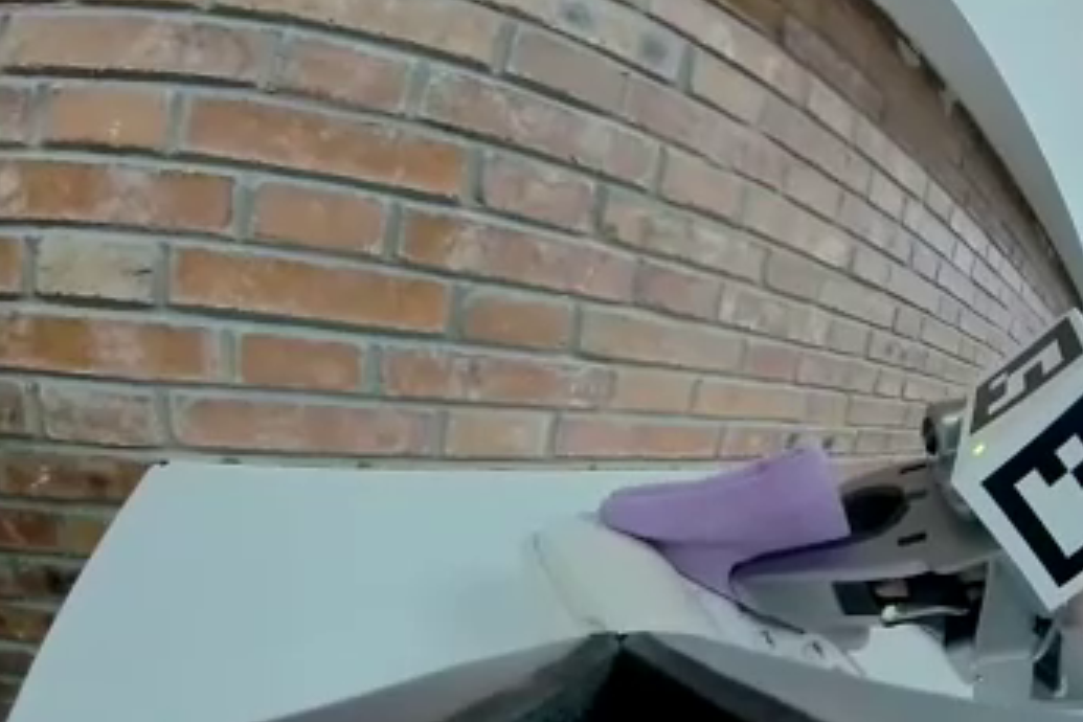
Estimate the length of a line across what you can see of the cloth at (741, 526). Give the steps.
Physical span ≈ 9.6 cm
Edges: (656, 547), (842, 502)
Span in the image = √((842 - 656)² + (547 - 502)²) = 191 px
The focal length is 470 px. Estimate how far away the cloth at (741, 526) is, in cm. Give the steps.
Distance = focal length · physical span / span in the image = 470 · 9.6 / 191 = 23.6 cm
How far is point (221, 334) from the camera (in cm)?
31.9
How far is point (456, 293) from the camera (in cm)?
40.7
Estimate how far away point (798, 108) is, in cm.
52.0
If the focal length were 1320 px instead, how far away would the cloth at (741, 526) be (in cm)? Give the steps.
Distance = focal length · physical span / span in the image = 1320 · 9.6 / 191 = 66.3 cm
